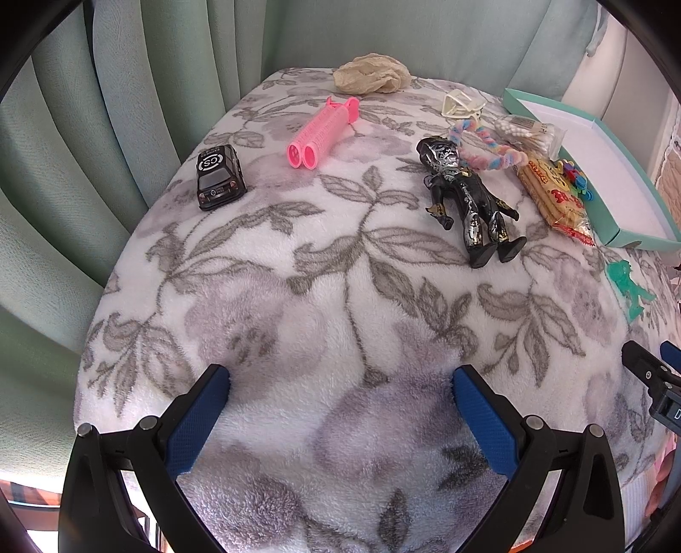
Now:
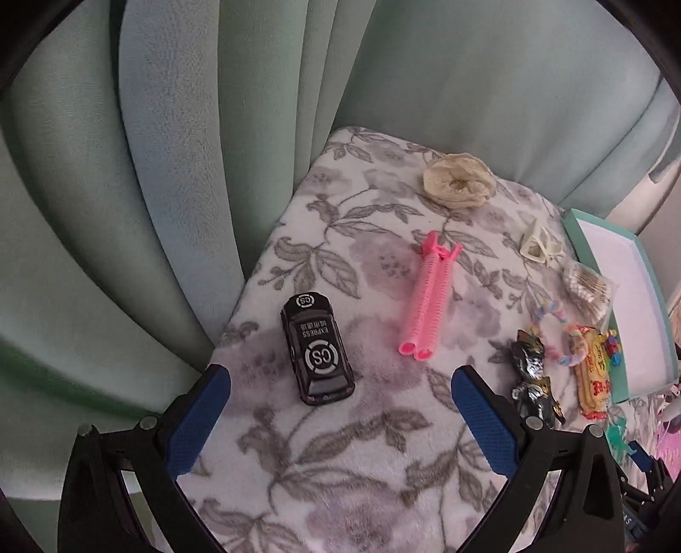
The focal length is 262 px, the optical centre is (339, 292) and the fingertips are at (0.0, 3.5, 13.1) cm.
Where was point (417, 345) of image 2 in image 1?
[299, 148]
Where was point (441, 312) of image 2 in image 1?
[325, 128]
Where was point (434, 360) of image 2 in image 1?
[328, 169]
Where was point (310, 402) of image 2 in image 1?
[204, 204]
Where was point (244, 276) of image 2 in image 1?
[180, 161]
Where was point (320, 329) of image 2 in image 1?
[214, 150]
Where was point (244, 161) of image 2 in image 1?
[177, 87]
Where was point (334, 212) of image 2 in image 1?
[255, 113]
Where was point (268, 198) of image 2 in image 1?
[200, 114]
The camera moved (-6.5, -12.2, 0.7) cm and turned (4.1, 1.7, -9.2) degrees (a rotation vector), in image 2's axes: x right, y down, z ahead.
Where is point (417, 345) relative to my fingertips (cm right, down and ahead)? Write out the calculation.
Same point in image 1: (299, 148)
Lens distortion: too large to triangulate
Depth ~ 15.3 cm
Right of the camera ~ 4.8 cm
Down from the camera ~ 3.2 cm
Offset = (right, down, depth) - fingertips = (4.8, 3.2, 15.3) - (0.0, 3.5, 13.1) = (4.8, -0.3, 2.2) cm
Is that point where the fingertips would close? no
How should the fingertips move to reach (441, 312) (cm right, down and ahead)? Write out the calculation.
Same point in image 1: (325, 128)
Lens distortion: too large to triangulate
Depth ~ 16.6 cm
Right of the camera ~ 6.8 cm
Down from the camera ~ 1.3 cm
Offset = (right, down, depth) - fingertips = (6.8, 1.3, 16.6) - (0.0, 3.5, 13.1) = (6.8, -2.2, 3.5) cm
Is that point where the fingertips would close? no
